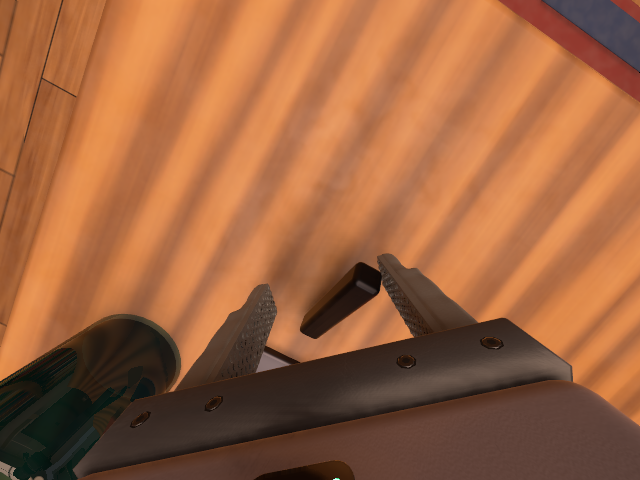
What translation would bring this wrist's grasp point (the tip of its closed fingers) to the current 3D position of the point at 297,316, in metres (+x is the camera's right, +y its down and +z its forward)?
(-0.024, 0.035, 0.037)

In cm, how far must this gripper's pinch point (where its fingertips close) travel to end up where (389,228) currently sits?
6.9

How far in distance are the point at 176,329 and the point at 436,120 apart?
27.3cm

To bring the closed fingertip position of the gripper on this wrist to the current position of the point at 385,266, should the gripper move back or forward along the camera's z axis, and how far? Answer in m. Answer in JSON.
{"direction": "back", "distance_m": 0.029}

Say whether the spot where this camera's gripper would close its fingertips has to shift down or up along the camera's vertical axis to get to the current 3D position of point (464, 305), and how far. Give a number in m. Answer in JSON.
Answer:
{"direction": "down", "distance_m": 0.024}

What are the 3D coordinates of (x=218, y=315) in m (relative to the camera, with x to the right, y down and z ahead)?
(-0.089, 0.066, 0.220)

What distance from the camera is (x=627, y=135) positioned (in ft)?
0.607

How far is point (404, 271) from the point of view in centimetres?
13.7

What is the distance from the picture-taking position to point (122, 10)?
0.555 ft

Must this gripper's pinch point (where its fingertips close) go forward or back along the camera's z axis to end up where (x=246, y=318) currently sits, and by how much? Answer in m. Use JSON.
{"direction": "back", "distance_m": 0.048}

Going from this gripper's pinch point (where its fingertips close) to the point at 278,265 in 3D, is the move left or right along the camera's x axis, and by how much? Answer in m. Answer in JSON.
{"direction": "left", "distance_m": 0.039}

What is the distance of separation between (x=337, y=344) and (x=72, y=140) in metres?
0.265

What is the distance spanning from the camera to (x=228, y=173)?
193 mm

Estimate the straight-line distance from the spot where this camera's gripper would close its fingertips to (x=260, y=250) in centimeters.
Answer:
6.3

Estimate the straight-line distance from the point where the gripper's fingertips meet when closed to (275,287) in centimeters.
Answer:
5.3

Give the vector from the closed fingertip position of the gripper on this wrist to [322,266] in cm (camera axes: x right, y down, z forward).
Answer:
(-0.2, -1.0, 2.6)

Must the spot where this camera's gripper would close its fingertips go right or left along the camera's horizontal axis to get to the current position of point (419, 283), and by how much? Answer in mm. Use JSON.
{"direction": "right", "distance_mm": 43}

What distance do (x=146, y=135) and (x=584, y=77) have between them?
31.8cm

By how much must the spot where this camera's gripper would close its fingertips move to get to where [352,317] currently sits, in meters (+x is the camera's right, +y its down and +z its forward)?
(0.024, 0.035, 0.037)

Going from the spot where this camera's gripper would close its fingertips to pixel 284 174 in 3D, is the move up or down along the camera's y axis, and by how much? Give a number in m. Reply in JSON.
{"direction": "up", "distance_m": 0.083}
